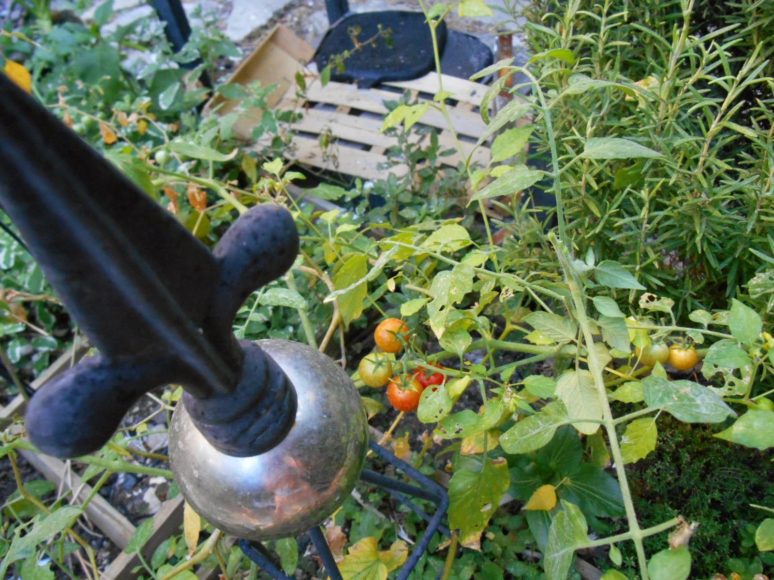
Operator: Report the depth value at the wooden slat at (373,135).
Robot: About 1.43 meters.
Operator: Between pixel (373,150) and pixel (139,362), what's closest to the camera?
Robot: Pixel (139,362).
Operator: Where along the depth axis is the wooden pallet, counting from the camera?
Robot: About 1.51 meters.
